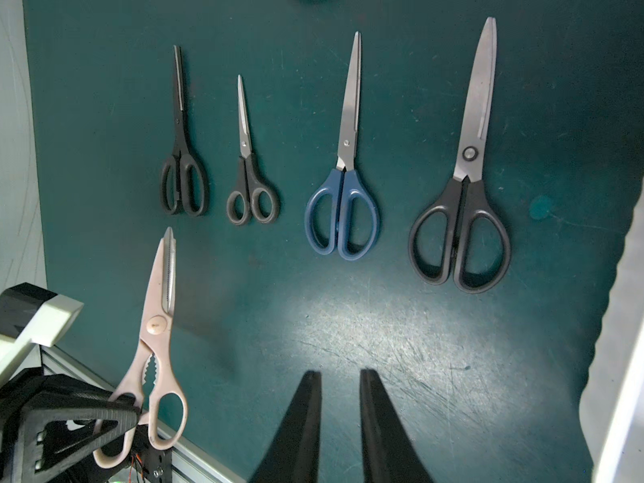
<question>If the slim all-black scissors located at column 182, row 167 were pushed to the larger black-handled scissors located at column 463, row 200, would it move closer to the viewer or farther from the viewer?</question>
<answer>Closer</answer>
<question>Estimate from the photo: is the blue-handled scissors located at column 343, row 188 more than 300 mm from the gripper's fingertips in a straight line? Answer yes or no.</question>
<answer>No</answer>
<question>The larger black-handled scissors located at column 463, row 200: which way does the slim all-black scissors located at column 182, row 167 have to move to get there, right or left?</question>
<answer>Right</answer>
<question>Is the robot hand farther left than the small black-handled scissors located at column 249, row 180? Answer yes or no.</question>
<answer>No</answer>
